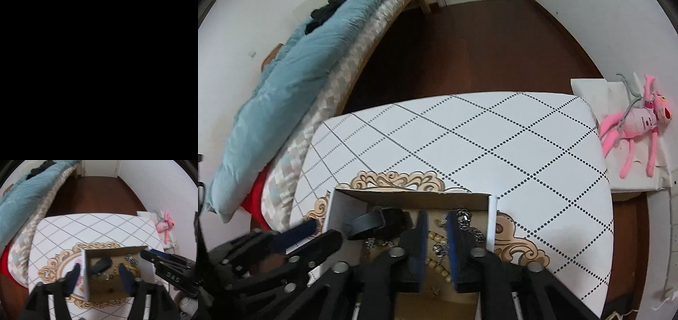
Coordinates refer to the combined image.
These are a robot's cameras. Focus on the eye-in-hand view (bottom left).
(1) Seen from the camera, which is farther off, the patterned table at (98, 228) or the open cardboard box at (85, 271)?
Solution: The patterned table
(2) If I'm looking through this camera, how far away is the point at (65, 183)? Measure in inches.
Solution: 49.2 inches
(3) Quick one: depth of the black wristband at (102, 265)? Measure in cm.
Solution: 17.0 centimetres
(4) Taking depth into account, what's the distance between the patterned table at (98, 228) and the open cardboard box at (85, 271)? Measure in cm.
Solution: 16.3 centimetres
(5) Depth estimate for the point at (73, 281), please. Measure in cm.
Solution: 8.3 centimetres
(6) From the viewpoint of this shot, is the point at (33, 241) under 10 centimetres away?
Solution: No
